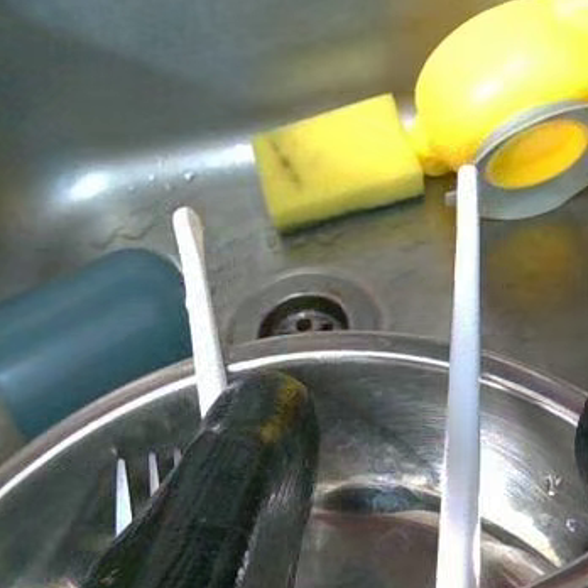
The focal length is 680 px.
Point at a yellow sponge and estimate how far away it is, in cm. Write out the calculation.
Position in the image: (345, 159)
Opposite edges: (262, 183), (409, 142)
Size in pixels = sqrt((409 - 262)^2 + (183 - 142)^2) = 153 px
Real size: about 9.0 cm
Distance = focal length * real size / size in pixels = 680 * 9.0 / 153 = 40.0 cm
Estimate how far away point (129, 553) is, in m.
0.065
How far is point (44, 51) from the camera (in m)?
0.373
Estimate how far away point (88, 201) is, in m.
0.426
